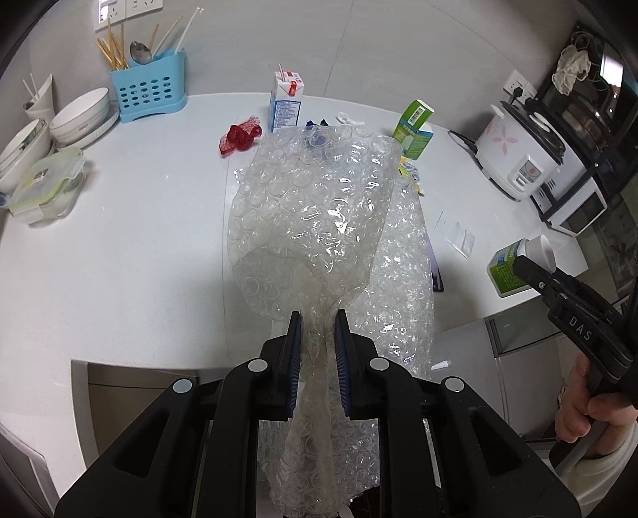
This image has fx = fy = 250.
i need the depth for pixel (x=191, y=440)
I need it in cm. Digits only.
4.9
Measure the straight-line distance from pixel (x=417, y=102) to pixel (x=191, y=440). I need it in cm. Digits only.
50.5
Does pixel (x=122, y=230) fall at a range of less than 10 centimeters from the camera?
No
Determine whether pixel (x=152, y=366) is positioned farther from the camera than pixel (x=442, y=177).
No
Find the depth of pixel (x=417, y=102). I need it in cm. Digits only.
35.0
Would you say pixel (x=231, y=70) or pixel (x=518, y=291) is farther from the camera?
pixel (x=231, y=70)
